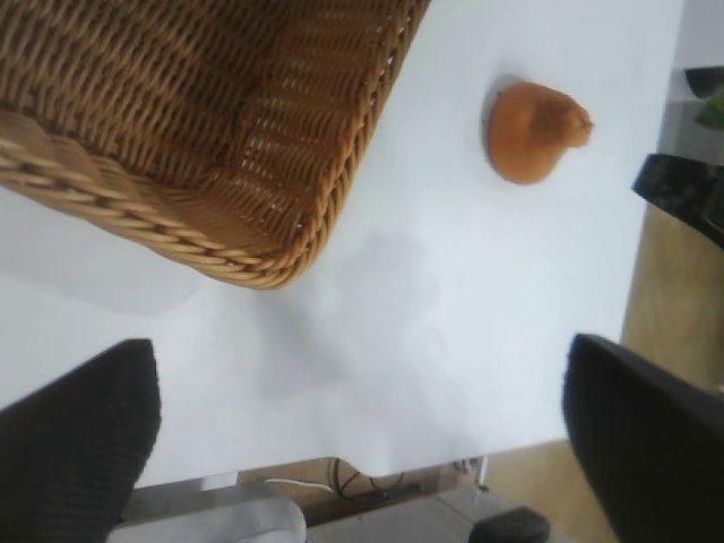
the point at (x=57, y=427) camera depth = 8.6 centimetres
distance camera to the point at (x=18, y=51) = 24.4 centimetres
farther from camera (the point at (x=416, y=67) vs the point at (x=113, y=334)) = the point at (x=416, y=67)
